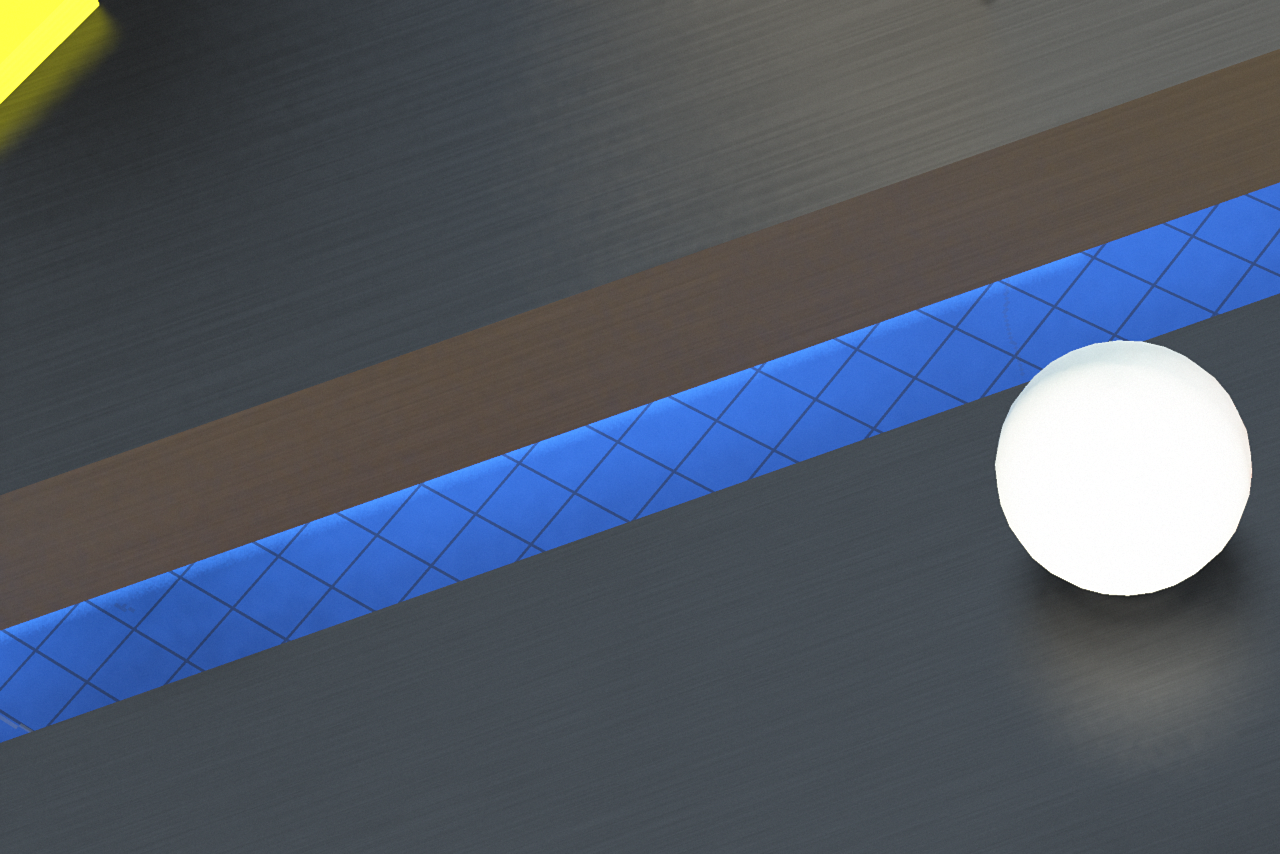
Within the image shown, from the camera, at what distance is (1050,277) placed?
28.03 inches

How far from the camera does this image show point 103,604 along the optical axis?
706mm

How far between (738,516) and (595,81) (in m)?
0.356

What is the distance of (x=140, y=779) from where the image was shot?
66.1cm

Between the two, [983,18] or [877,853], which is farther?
[877,853]

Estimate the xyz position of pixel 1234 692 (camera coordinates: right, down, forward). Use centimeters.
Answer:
(10.0, 4.4, 63.3)

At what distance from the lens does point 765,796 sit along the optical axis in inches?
25.09

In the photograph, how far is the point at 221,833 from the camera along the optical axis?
2.139 ft

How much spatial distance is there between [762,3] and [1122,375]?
0.310 m

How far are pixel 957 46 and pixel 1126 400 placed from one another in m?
0.310

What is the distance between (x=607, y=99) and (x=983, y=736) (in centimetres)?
33.4

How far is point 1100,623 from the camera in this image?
646 mm

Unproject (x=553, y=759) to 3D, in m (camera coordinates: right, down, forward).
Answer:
(-0.015, 0.057, 0.649)

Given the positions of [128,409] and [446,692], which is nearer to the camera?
[128,409]

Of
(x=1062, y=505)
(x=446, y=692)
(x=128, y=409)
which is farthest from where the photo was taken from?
(x=446, y=692)

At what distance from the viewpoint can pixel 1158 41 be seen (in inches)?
12.26

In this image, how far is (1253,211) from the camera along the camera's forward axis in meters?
0.713
